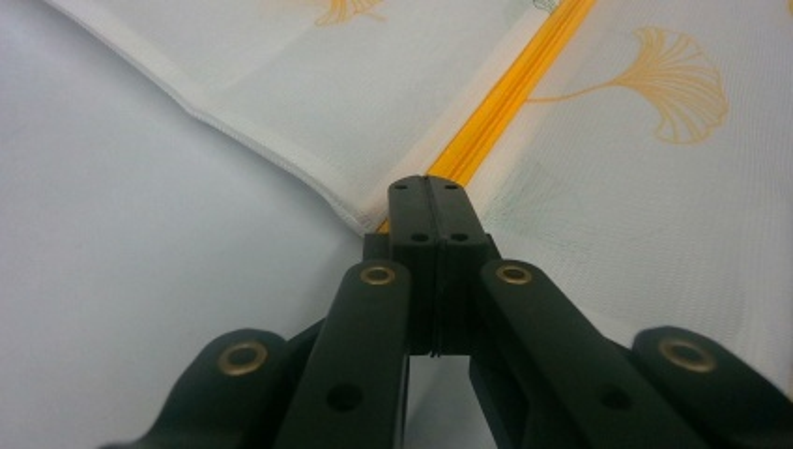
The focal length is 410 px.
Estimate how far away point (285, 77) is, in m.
0.14
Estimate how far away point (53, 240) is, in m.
0.10
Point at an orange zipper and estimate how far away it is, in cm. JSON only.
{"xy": [509, 94], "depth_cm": 14.1}
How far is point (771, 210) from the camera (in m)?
0.13
